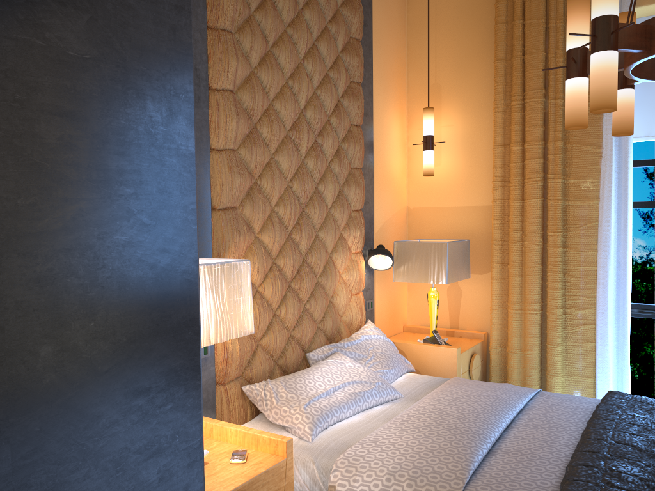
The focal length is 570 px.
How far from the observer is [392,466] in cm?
237

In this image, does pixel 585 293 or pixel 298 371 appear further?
pixel 585 293

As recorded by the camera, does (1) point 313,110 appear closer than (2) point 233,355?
No

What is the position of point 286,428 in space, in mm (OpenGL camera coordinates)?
(-202, -849, -2819)

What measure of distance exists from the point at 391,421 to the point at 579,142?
7.96 feet

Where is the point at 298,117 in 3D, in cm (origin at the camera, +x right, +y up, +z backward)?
(-17, 83, -336)

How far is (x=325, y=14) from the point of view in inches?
140

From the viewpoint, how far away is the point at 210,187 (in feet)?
9.11

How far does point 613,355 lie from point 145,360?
3.79 m

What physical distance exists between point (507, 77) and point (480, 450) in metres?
2.83

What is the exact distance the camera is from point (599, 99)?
6.41ft

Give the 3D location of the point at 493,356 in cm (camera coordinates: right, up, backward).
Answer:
(126, -75, -430)

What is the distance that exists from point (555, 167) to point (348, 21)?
175cm

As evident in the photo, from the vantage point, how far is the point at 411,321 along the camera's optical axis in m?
4.87

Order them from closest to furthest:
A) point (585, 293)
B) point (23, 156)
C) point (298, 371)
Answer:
point (23, 156), point (298, 371), point (585, 293)

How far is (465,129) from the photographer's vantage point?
14.8 feet

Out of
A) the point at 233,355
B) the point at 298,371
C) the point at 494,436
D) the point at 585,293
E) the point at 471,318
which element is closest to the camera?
the point at 494,436

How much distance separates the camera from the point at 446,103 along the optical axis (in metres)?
4.59

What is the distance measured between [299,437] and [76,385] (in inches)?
77.9

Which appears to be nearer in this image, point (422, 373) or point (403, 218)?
point (422, 373)

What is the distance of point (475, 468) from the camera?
234 cm

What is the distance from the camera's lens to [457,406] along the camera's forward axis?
9.58 ft

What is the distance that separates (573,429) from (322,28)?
2.68m
